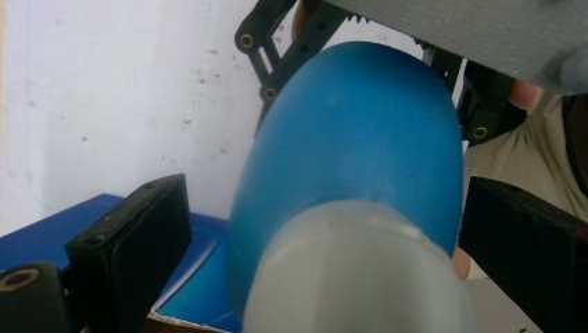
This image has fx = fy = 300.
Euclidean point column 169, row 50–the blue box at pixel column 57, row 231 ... 20.0 centimeters.
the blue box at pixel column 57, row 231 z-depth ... 25.5 centimeters.
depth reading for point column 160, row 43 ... 31.3 centimeters.
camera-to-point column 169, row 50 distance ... 31.5 centimeters.
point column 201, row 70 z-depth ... 31.8 centimeters.
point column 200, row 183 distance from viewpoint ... 34.7 centimeters.
